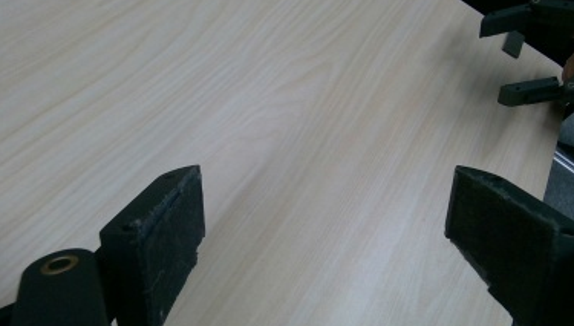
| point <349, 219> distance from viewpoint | 25.4 centimetres. |
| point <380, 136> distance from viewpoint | 29.3 centimetres. |
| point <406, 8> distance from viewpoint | 37.9 centimetres. |
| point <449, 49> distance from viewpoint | 36.3 centimetres. |
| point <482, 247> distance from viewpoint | 8.0 centimetres. |
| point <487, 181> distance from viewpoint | 8.1 centimetres. |
